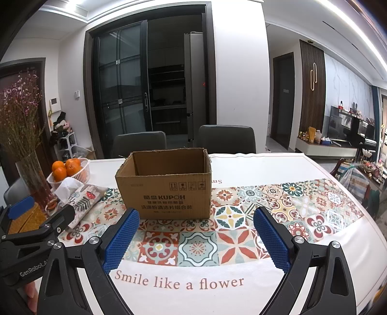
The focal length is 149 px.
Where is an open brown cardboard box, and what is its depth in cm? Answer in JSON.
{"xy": [165, 185], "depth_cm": 33.3}
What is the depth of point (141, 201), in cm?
35.6
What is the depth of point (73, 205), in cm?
34.4
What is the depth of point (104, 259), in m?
0.059
